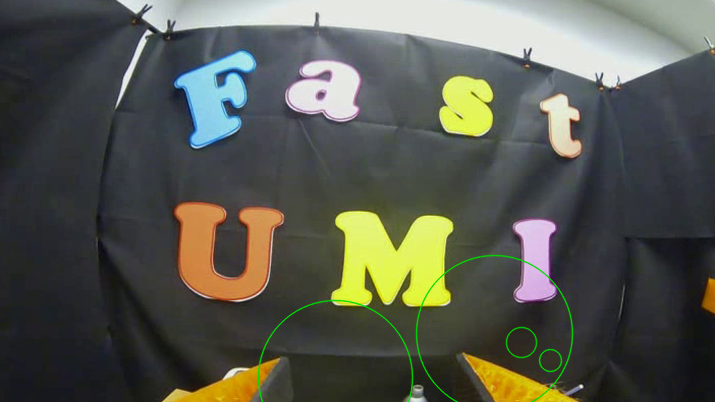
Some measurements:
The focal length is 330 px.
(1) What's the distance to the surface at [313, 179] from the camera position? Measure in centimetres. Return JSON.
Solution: {"value_cm": 89}
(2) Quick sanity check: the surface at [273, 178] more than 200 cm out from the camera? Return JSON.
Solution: {"value": false}
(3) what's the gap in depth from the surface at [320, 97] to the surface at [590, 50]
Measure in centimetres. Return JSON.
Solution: {"value_cm": 16}
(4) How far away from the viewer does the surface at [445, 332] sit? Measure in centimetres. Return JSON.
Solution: {"value_cm": 87}
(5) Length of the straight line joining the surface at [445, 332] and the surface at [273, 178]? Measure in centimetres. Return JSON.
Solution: {"value_cm": 71}
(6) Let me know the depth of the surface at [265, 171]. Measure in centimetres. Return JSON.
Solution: {"value_cm": 88}
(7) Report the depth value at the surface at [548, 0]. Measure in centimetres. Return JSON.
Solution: {"value_cm": 110}
